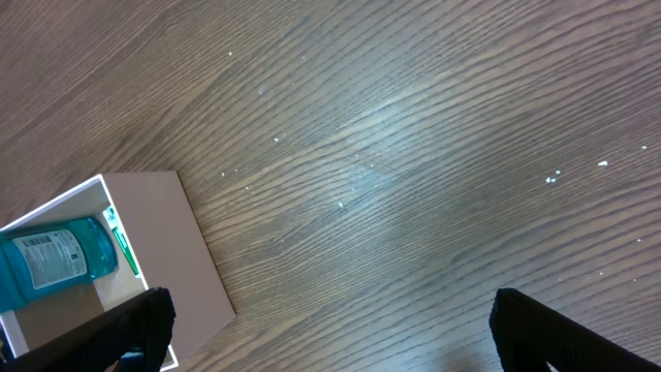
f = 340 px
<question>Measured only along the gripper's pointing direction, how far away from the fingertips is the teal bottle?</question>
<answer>8.8 in.</answer>
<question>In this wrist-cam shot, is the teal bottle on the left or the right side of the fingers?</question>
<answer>Left.</answer>
